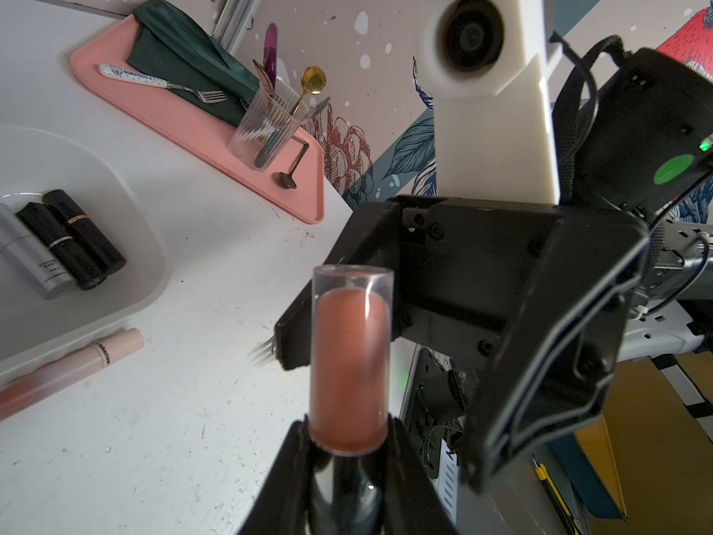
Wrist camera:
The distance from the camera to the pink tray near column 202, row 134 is 445 millimeters.
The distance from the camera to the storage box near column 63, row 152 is 242 millimeters.
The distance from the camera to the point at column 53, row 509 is 185 millimeters.
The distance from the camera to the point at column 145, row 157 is 358 millimeters.
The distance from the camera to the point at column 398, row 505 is 65 millimeters.
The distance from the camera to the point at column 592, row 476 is 701 millimeters.
